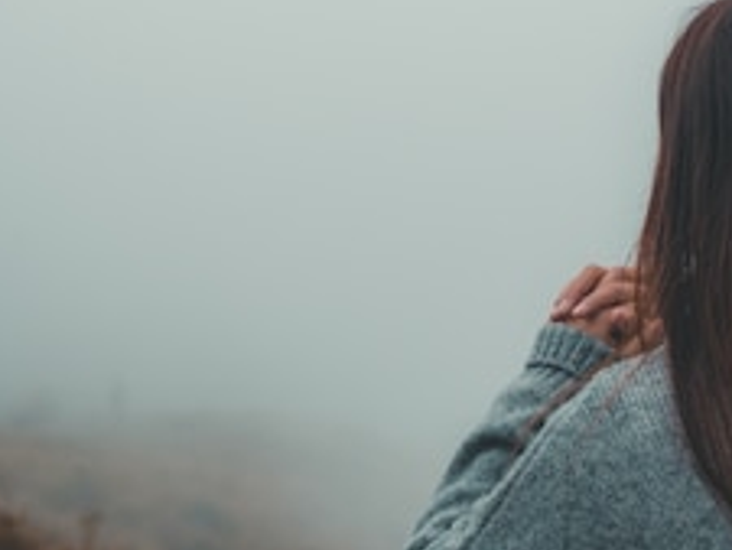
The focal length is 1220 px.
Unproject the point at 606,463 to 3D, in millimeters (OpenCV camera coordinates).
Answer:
(221, 172, 1108)

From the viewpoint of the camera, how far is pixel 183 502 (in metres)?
6.78

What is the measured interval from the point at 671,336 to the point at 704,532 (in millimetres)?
185

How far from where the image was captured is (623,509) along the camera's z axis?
3.63 ft

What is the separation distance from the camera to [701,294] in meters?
1.15

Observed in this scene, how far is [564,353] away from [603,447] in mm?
223

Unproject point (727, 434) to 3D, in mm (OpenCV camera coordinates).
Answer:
(330, 145, 1093)

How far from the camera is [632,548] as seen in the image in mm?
1114

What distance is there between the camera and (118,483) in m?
6.70

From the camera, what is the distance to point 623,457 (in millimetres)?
1107

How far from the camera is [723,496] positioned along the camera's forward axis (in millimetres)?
1087

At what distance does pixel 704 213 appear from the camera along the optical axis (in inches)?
46.1

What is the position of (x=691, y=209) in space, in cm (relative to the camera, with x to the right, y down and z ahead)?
(32, -6, 119)

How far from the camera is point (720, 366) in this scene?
1.12m

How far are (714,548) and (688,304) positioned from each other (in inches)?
9.1
